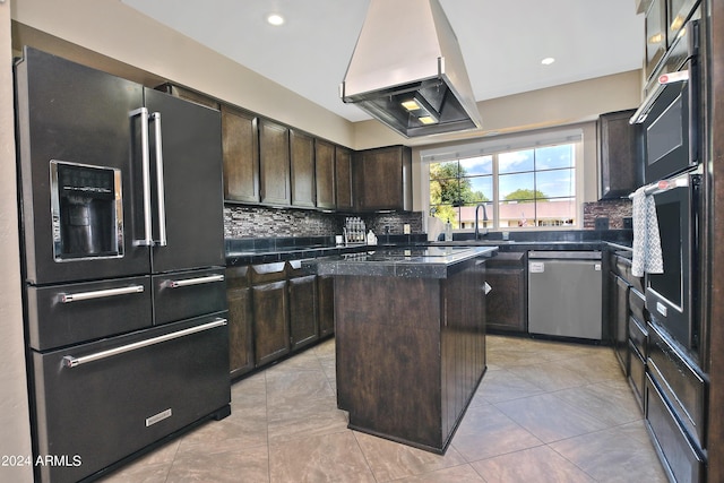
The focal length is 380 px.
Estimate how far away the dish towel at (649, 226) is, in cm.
159.1
